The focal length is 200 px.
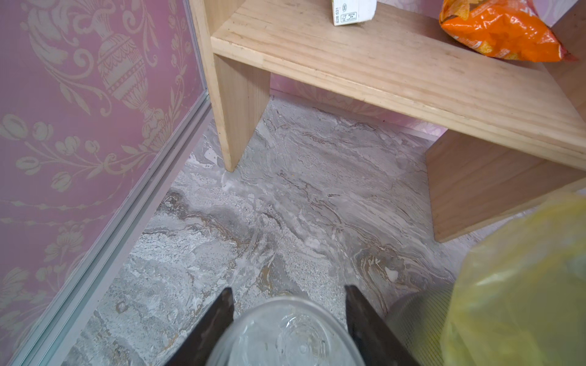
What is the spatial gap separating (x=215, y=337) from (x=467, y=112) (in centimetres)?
24.3

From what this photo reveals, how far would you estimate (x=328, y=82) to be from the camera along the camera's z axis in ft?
0.631

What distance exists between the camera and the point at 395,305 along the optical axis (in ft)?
0.956

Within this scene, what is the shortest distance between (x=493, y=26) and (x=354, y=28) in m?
0.143

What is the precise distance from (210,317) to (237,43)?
204 mm

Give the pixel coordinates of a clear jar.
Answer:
(285, 336)

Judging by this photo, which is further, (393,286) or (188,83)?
(188,83)

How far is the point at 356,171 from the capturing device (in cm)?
40.9

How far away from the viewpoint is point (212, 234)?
31.1 cm

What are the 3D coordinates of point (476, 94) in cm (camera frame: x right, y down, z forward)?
(18.4, -7.9, 20.3)

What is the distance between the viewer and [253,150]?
0.400m

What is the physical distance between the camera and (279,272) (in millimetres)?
297

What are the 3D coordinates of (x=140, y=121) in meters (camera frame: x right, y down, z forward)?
(-0.260, -0.094, 0.354)

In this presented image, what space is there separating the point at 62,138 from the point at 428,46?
0.449 m

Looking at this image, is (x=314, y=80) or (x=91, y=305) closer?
(x=314, y=80)

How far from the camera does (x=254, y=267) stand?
295 millimetres

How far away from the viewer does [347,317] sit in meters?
0.094
